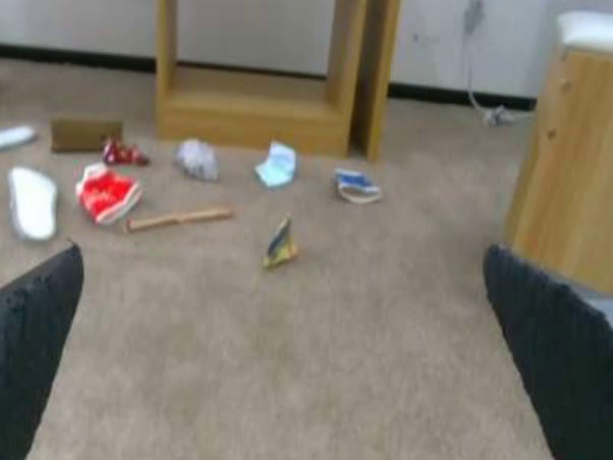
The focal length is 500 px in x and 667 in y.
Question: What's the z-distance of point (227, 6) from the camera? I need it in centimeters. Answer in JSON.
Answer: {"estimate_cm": 199.8}

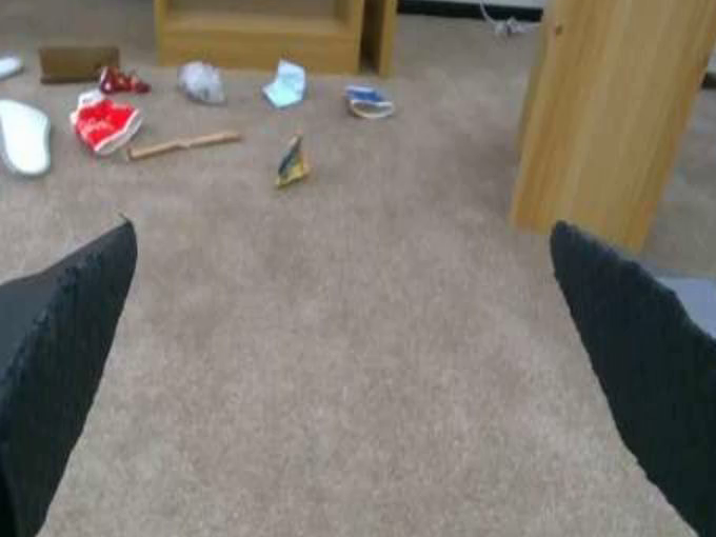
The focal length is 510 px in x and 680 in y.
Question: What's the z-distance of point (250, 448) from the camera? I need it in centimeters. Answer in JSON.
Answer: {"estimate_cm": 60.3}

